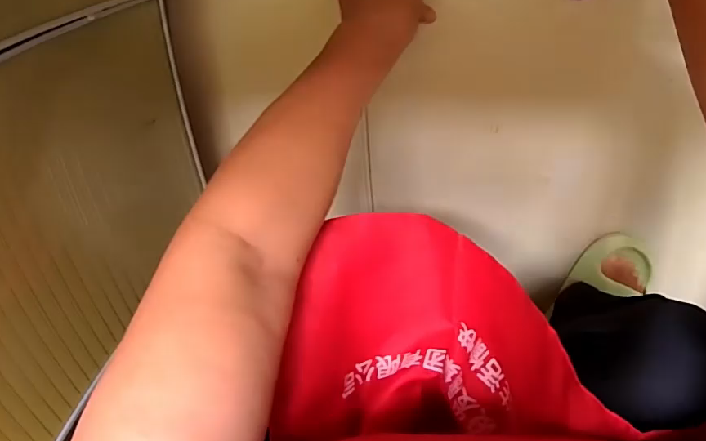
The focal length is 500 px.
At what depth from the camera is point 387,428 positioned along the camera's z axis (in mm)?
422

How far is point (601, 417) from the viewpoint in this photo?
9.57 inches

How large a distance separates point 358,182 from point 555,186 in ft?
0.794

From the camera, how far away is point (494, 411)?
1.266 ft

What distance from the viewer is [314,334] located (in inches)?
15.47

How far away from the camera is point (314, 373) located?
39.4 centimetres

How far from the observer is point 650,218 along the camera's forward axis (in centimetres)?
52.5

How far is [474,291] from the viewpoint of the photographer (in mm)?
406

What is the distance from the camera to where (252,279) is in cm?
27.7

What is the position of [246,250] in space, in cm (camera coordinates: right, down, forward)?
(-6.2, 1.8, 28.5)

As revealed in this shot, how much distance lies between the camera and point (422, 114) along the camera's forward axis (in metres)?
0.563

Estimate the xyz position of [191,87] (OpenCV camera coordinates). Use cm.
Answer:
(-21.9, -16.7, 62.7)

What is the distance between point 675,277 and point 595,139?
0.738ft

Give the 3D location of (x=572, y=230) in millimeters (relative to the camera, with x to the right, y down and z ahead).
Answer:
(260, 16, 563)
